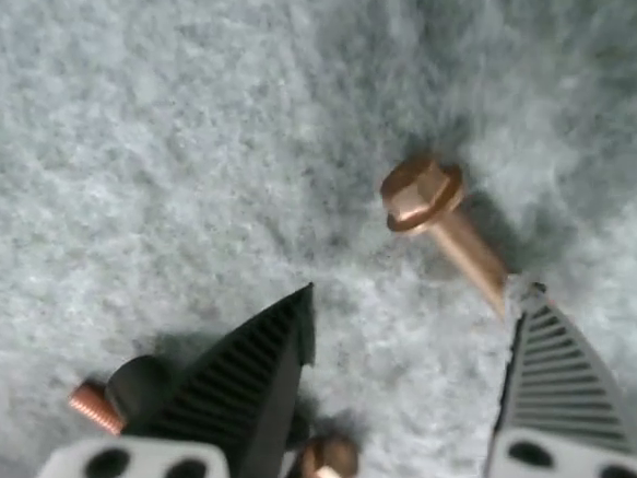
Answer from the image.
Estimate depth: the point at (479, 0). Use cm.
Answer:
In this image, the depth of the point at (479, 0) is roughly 9.9cm.
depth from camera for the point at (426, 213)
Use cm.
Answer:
The camera is separated from the point at (426, 213) by 10.9cm.
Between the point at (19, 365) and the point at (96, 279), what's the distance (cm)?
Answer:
From the point at (19, 365) to the point at (96, 279) it is 4.9cm.
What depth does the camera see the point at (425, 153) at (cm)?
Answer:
Relative to the camera, the point at (425, 153) sits at a depth of 11.3cm.
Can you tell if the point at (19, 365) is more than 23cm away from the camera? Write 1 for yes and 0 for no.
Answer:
0
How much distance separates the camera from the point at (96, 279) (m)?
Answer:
The range from the camera to the point at (96, 279) is 0.144m.
